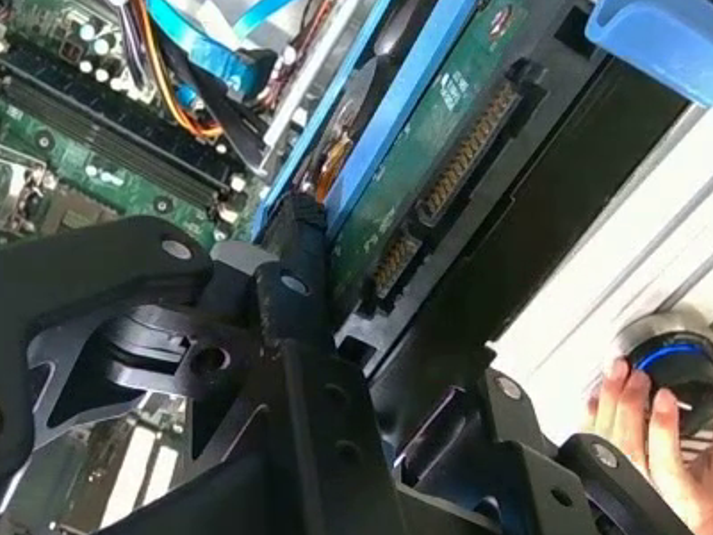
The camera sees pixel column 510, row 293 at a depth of five inches.
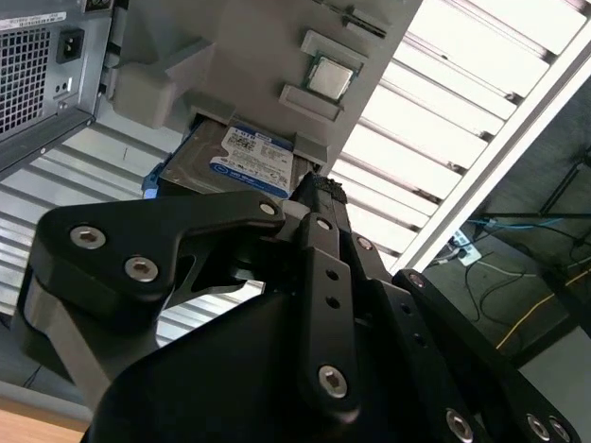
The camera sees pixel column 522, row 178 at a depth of fifty inches.
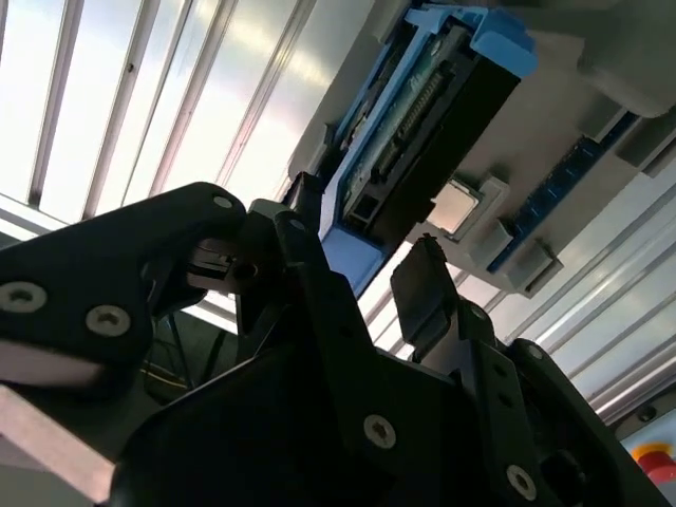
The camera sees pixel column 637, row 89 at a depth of five inches.
